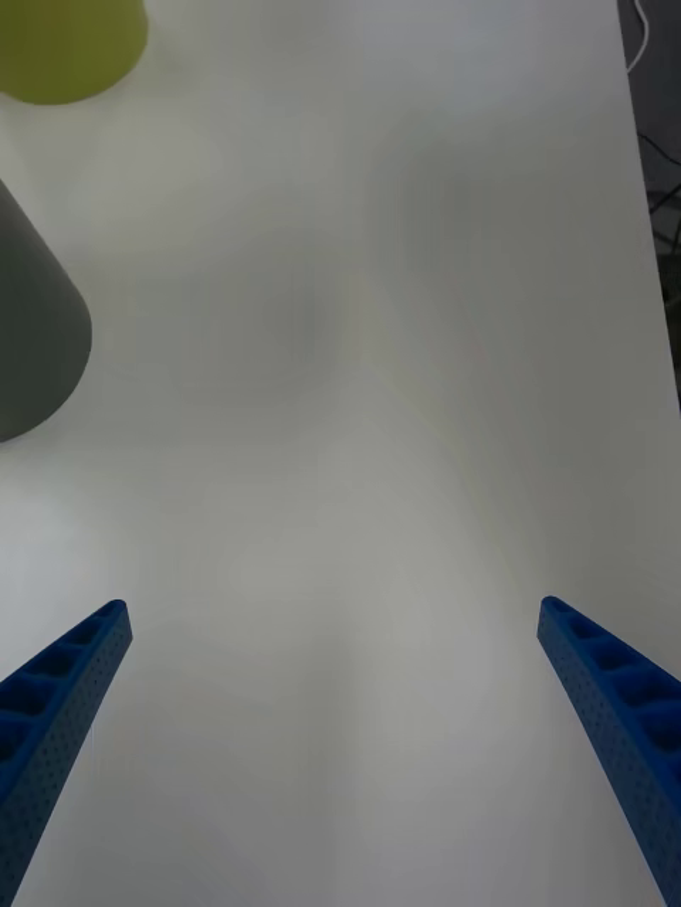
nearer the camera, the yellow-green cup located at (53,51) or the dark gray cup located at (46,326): the dark gray cup
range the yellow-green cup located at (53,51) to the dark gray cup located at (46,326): 26.3 cm
